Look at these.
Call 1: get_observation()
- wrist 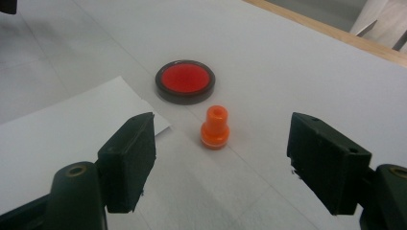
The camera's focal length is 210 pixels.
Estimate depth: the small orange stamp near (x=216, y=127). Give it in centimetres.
17.5 cm
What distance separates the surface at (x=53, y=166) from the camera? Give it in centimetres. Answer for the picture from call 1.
17.2 cm
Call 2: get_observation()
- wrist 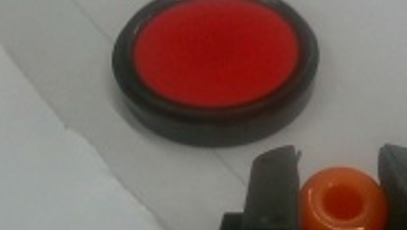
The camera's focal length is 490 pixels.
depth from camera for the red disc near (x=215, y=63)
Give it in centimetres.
16.6 cm
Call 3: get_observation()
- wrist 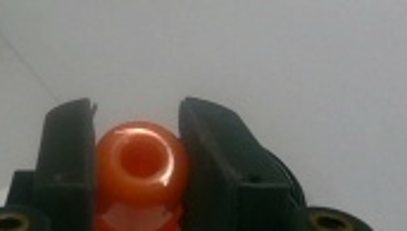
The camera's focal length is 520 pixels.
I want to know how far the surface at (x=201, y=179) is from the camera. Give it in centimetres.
8.7 cm
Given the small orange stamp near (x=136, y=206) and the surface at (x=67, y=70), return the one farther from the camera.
the surface at (x=67, y=70)
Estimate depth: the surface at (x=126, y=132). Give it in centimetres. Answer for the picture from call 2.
16.6 cm
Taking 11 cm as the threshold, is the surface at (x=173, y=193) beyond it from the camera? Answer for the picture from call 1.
yes
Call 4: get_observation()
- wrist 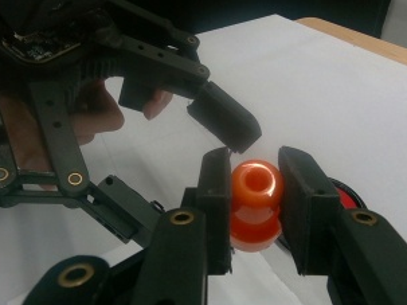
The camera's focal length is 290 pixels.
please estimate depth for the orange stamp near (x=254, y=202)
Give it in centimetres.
9.1 cm
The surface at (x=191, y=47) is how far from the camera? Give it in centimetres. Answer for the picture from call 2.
17.2 cm
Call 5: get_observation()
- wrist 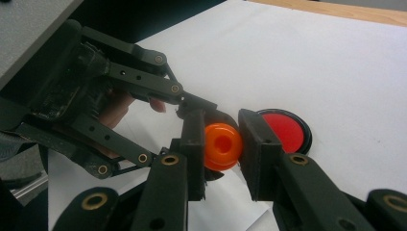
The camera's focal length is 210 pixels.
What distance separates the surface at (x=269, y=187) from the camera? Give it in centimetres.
7.6 cm
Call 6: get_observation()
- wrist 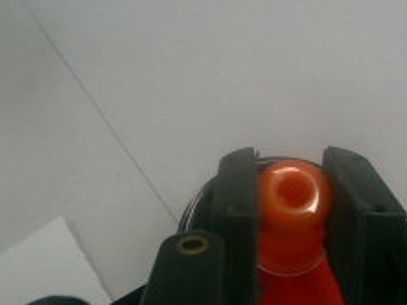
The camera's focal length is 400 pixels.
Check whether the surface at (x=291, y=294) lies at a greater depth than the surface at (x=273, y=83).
no
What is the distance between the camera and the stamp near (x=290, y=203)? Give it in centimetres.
9.1 cm
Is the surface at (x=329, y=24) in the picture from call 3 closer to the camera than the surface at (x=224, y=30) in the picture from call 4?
yes
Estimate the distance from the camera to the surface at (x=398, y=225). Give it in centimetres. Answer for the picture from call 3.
23.6 cm
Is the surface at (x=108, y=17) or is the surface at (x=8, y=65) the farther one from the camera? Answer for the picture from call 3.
the surface at (x=108, y=17)
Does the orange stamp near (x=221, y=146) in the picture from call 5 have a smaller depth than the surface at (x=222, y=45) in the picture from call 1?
yes
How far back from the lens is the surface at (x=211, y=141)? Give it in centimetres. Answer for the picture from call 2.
15.4 cm
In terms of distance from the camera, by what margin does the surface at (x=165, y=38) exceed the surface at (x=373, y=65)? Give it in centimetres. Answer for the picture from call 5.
20.4 cm
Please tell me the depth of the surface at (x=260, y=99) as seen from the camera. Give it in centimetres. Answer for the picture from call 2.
15.2 cm
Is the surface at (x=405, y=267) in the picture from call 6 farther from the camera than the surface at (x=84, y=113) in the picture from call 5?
no
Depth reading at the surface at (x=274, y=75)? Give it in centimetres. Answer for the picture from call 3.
30.3 cm
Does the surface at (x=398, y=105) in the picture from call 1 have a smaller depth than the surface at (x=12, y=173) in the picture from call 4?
no
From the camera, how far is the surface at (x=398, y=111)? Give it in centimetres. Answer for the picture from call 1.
23.4 cm
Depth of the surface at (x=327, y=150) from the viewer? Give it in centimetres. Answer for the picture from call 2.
15.2 cm
